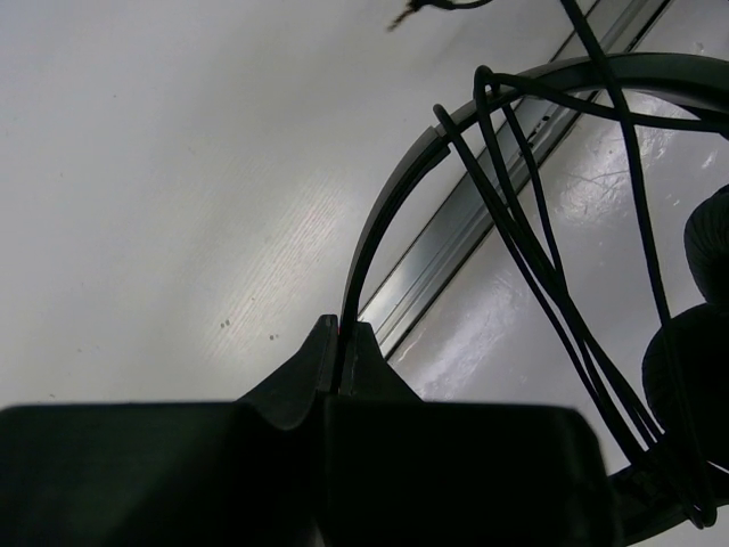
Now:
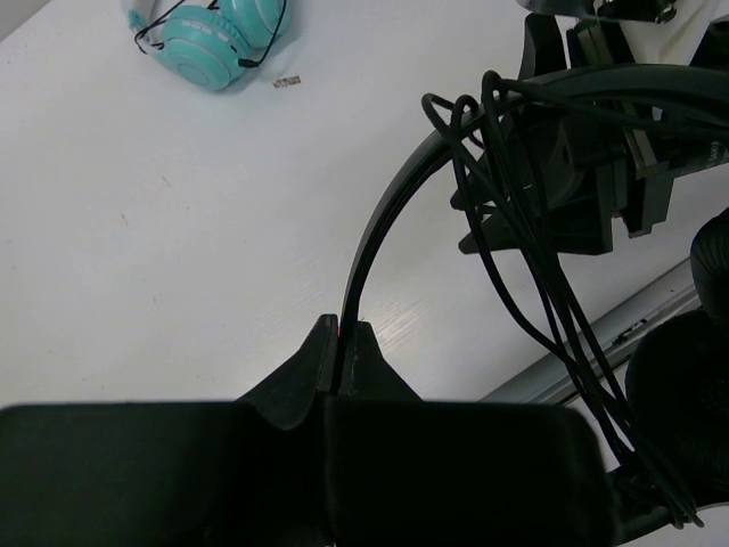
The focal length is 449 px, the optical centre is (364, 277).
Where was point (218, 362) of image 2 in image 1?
[95, 328]
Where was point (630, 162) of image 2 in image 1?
moved
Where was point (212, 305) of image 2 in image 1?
[58, 267]
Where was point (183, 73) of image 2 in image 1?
out of view
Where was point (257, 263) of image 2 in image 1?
[89, 198]
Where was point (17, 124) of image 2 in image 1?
out of view
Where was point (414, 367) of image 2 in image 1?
[314, 254]
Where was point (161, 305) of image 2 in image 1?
out of view
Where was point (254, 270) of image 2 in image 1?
[89, 207]
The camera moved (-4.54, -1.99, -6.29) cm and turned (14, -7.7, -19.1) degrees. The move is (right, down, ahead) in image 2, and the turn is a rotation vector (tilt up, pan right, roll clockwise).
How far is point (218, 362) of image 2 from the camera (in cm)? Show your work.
In image 1: (95, 328)
Lens distortion: small
With the camera's turn undone = (95, 328) rotated by (-14, 7.7, 19.1) degrees = (144, 354)
Disparity in x = 144 - 218 = -74 px
Pixels from centre = 144 - 364 = -220 px
Depth = (focal length · move right - pixels from centre · move ahead) / disparity = (449 · (-4.54) - (-220) · (-6.29)) / (-74) = (-2038.46 - 1383.8) / (-74) = -3422.26 / (-74) = 46.2 cm
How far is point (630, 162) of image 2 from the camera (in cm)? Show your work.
In image 1: it moved, so can't triangulate
Depth ≈ 16.9 cm
